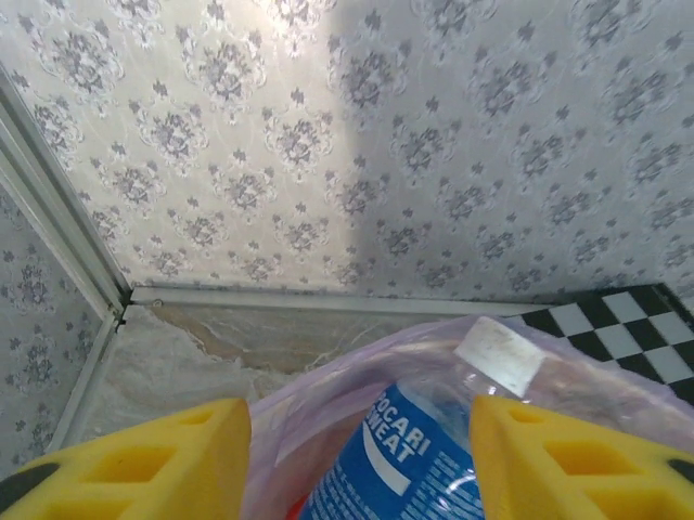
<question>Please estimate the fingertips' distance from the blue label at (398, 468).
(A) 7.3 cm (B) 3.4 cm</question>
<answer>(A) 7.3 cm</answer>
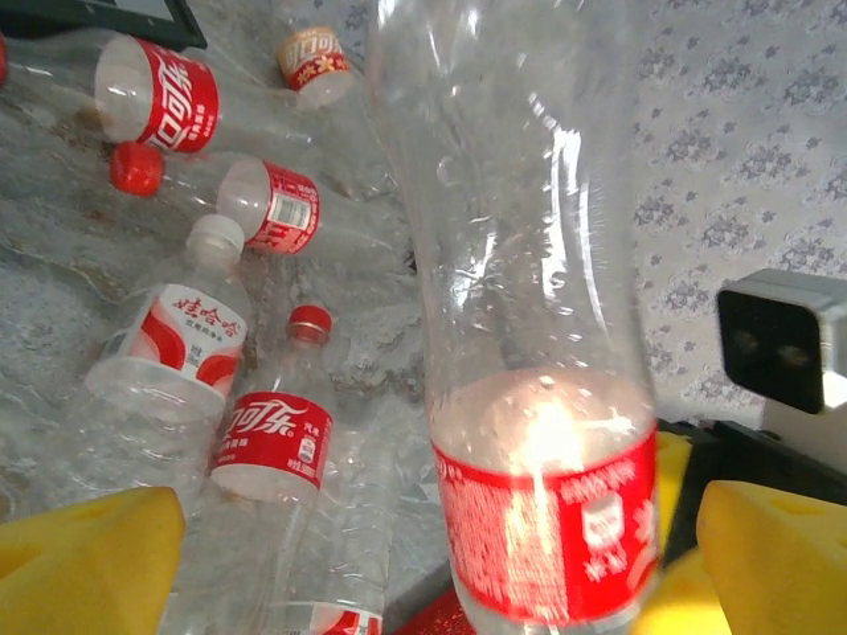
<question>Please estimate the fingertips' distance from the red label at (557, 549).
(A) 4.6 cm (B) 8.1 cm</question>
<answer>(A) 4.6 cm</answer>
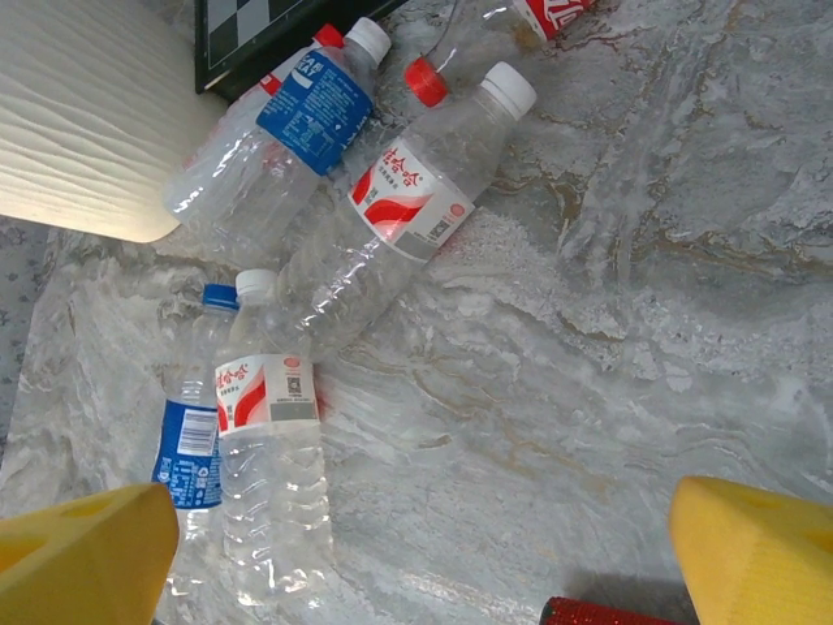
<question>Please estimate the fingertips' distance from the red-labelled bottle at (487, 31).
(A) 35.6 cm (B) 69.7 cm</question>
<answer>(A) 35.6 cm</answer>
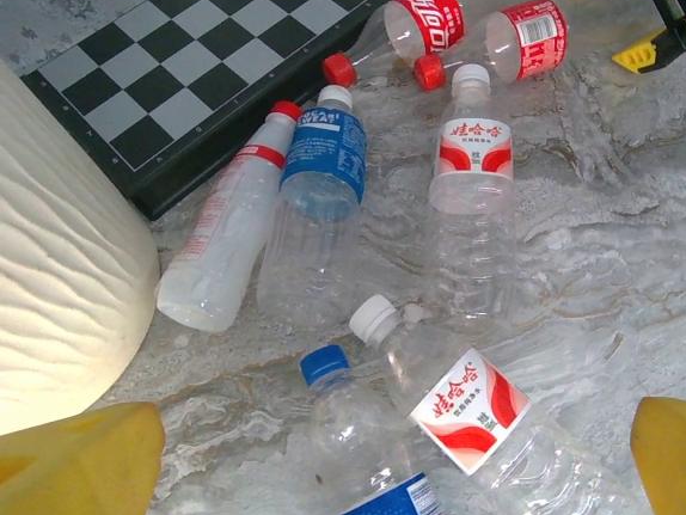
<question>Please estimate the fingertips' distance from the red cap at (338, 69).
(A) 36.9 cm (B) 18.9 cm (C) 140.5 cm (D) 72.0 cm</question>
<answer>(A) 36.9 cm</answer>
